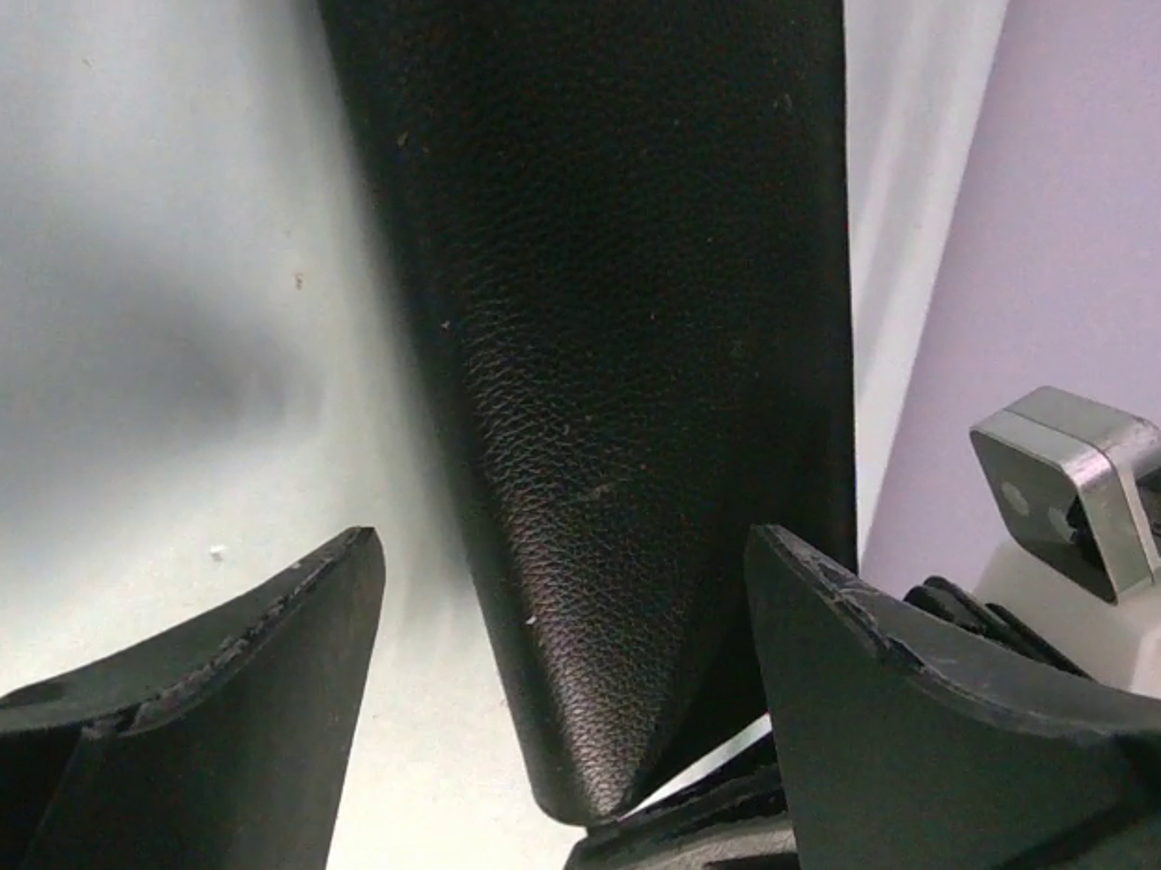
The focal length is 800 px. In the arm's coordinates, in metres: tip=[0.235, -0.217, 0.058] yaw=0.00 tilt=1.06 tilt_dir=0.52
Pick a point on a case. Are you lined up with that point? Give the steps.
Case: pixel (614, 373)
Spot straight below the gripper: (466, 517)
Offset right in the picture: about 0.028 m
Offset up in the picture: about 0.025 m
Picture right, in the arm's axes = (cos(yaw), sin(yaw)) = (cos(0.00), sin(0.00)) = (1.000, 0.000)
Picture up, in the arm's axes = (-sin(yaw), cos(yaw)) = (0.000, 1.000)
Move = offset right * picture right + offset up * picture up = 0.028 * (1.000, 0.000) + 0.025 * (0.000, 1.000) = (0.028, 0.025) m
Target = tip + move = (0.235, -0.217) + (0.028, 0.025) = (0.263, -0.192) m
Distance to move = sqrt(0.028^2 + 0.025^2) = 0.038 m
Lined up (within 0.02 m)? 0.038 >= 0.02, so no
